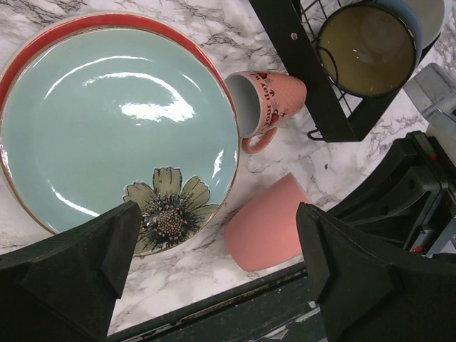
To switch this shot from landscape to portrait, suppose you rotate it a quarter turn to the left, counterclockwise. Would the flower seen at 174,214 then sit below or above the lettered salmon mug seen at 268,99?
Below
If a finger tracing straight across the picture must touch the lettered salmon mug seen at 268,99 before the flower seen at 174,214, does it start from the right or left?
Right
